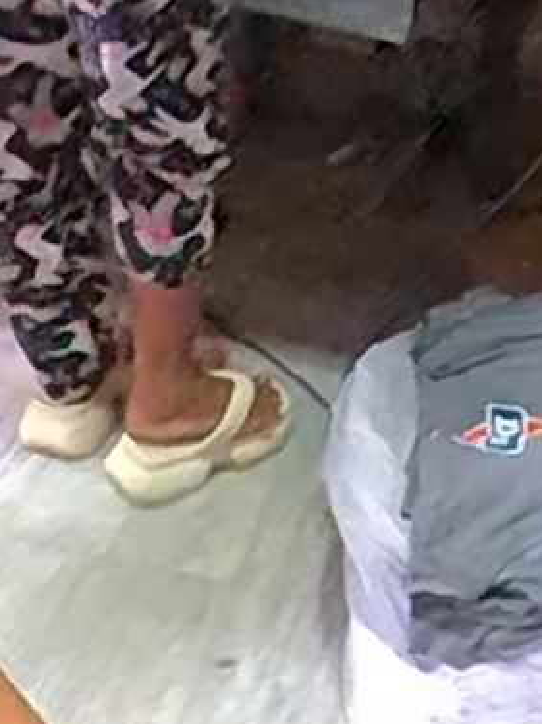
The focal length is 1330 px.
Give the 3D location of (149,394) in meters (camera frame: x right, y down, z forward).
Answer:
(-0.158, 0.044, 1.749)

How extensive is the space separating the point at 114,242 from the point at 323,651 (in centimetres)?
54.0

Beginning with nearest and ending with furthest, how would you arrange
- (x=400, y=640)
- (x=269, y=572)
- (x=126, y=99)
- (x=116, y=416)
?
(x=400, y=640), (x=126, y=99), (x=269, y=572), (x=116, y=416)

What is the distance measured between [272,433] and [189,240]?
0.32m

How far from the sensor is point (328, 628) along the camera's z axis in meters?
1.52

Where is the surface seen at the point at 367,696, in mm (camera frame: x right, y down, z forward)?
(102, 352, 1376)

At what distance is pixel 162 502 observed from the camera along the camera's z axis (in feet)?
5.57

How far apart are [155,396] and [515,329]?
1.557ft

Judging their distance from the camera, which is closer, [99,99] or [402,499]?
[402,499]

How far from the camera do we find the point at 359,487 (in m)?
1.32

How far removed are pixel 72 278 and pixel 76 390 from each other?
0.17 m

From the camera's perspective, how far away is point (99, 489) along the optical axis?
1.71 metres

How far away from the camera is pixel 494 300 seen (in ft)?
5.42

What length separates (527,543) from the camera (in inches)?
47.75

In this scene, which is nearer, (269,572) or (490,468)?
(490,468)

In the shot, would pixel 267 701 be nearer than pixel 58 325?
Yes

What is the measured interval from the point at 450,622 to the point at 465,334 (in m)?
0.54

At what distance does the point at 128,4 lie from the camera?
1.34 m

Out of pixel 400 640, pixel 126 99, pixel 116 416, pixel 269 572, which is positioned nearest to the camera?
pixel 400 640

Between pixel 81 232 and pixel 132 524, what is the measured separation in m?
0.36

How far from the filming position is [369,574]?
4.226ft

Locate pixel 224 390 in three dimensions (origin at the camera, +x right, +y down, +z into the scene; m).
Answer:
(-0.061, 0.040, 1.772)

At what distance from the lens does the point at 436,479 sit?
1.31 m
